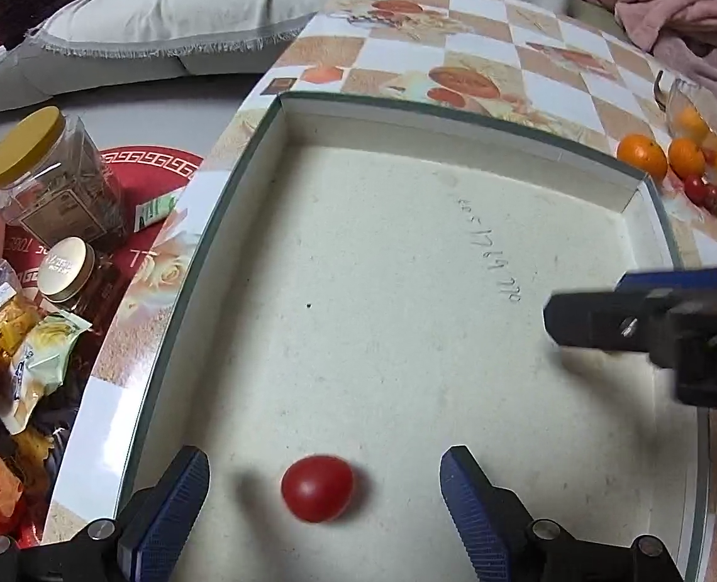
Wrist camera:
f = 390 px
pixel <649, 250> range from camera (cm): 17.1
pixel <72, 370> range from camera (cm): 29.3
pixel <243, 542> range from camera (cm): 11.2
